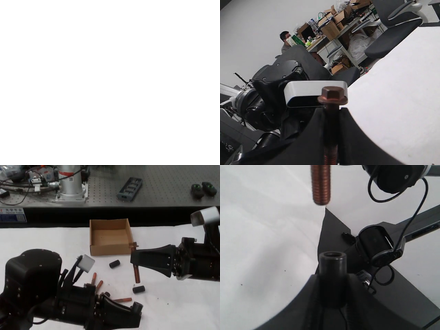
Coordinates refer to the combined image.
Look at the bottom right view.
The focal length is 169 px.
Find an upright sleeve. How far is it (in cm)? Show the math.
Position in the image: (333, 271)
Opposite edges: (332, 251), (332, 308)
Size in the image = 308 − 251 = 57 px
Real size ≈ 3.6 cm
Distance from the camera = focal length × real size ÷ size in the image = 169 × 3.6 ÷ 57 = 10.7 cm
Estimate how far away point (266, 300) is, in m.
0.272
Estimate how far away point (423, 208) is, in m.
0.662
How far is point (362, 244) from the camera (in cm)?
43.8
